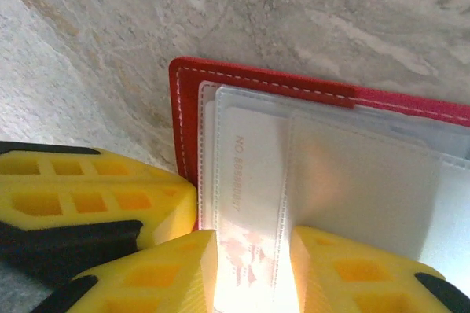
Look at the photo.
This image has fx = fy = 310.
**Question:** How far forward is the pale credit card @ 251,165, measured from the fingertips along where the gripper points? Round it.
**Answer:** 1 cm.

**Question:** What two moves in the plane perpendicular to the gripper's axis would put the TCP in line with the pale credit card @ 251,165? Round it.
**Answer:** 0 cm left; 2 cm up.

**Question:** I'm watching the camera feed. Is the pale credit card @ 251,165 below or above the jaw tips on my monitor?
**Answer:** Above.

